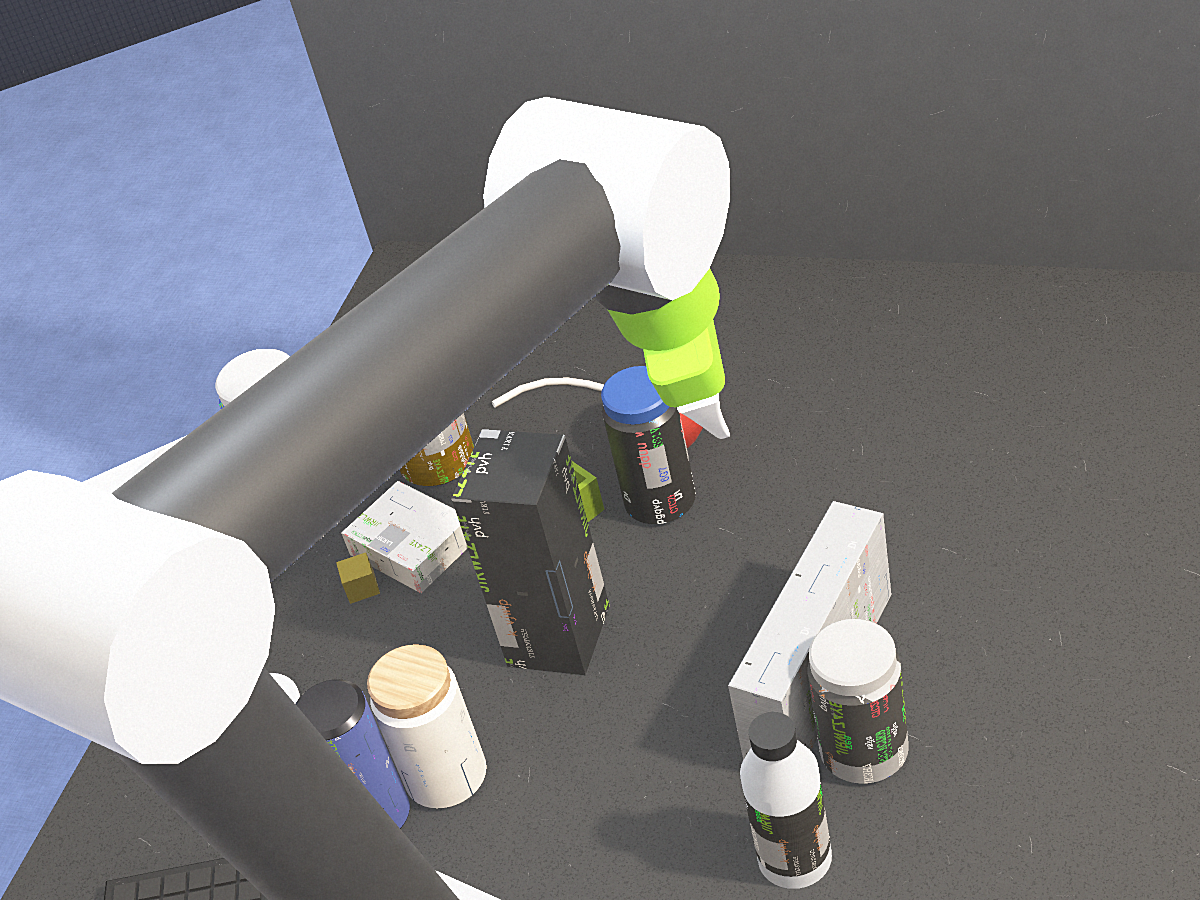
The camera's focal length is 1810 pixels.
| distance from camera to the box located at (805, 608) (metres) | 1.30 |
| distance from camera to the jar located at (647, 448) (metres) | 1.45 |
| distance from camera to the bottle located at (785, 804) (metres) | 1.18 |
| distance from camera to the block located at (358, 578) (metres) | 1.50 |
| distance from camera to the surface at (492, 814) (metres) | 1.34 |
